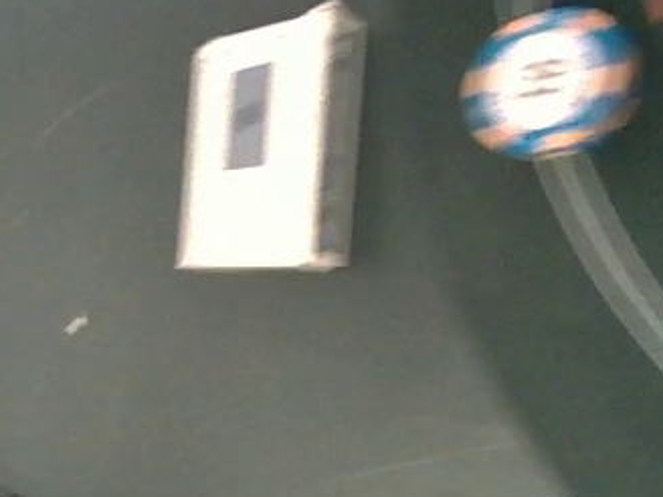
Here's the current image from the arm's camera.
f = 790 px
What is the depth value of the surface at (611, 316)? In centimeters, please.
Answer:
21.7
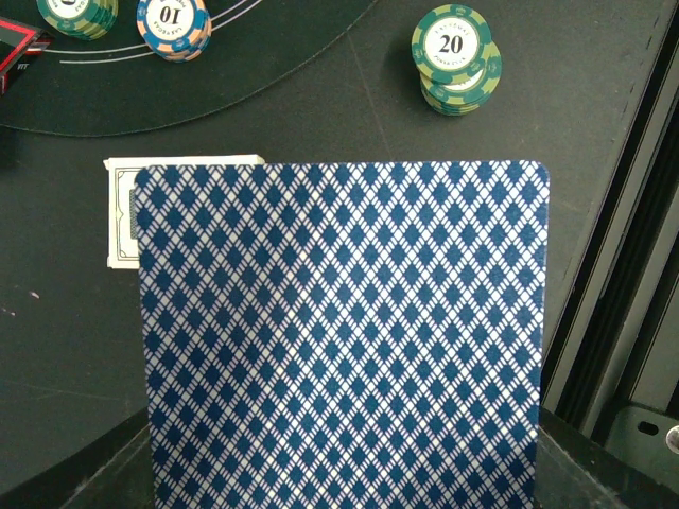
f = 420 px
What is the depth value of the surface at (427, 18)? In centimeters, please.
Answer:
21.0
